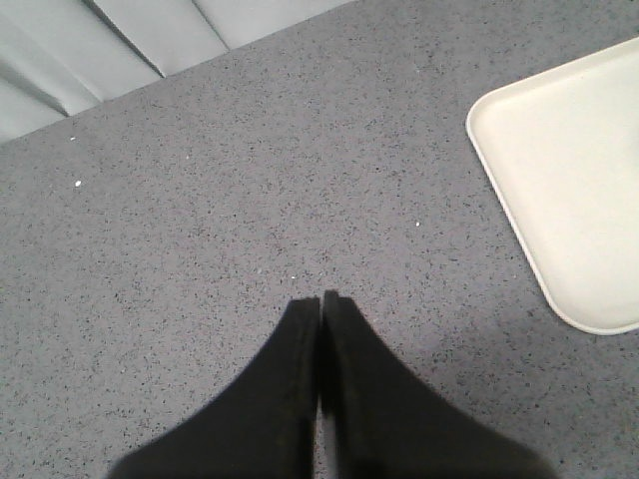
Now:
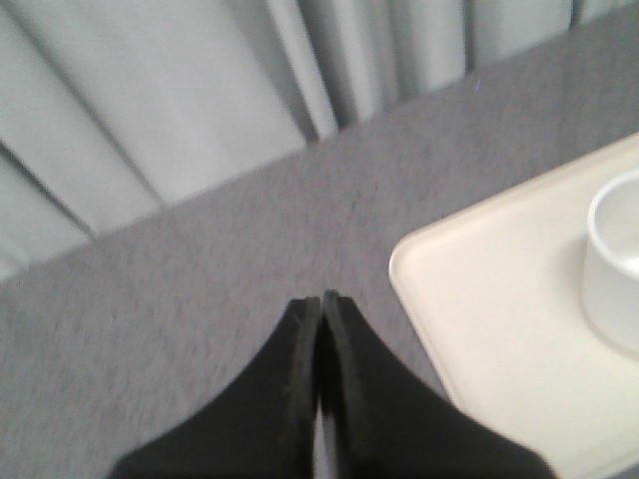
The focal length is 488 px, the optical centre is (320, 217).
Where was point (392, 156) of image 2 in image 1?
[478, 1]
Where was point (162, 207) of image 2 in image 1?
[227, 50]
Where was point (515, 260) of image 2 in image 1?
[601, 121]
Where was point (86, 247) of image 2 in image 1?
[155, 86]
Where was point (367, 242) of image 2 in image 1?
[444, 95]
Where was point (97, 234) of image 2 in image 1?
[165, 74]
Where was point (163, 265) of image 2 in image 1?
[233, 108]
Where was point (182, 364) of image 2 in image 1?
[257, 200]
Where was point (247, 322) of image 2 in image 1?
[318, 167]
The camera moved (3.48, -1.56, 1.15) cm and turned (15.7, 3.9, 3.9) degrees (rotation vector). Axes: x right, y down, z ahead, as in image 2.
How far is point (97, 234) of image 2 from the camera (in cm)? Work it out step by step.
Match in image 1: (165, 74)
Lens distortion: small
With the camera's turn undone = (165, 74) rotated by (-15.7, -3.9, -3.9) degrees = (129, 222)
Parallax in x = 129 - 97 = 32 px
Pixels from centre = 129 - 320 = -191 px
Depth = (focal length * move right - pixels from centre * move ahead) / parallax = (488 * 3.48 - (-191) * 1.15) / 32 = (1698.24 - (-219.65)) / 32 = 1917.89 / 32 = 59.9 cm
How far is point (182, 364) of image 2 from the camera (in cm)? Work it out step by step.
Match in image 1: (257, 200)
Lens distortion: small
With the camera's turn undone = (257, 200) rotated by (-15.7, -3.9, -3.9) degrees = (224, 342)
Parallax in x = 224 - 182 = 42 px
Pixels from centre = 224 - 320 = -96 px
Depth = (focal length * move right - pixels from centre * move ahead) / parallax = (488 * 3.48 - (-96) * 1.15) / 42 = (1698.24 - (-110.4)) / 42 = 1808.64 / 42 = 43.1 cm
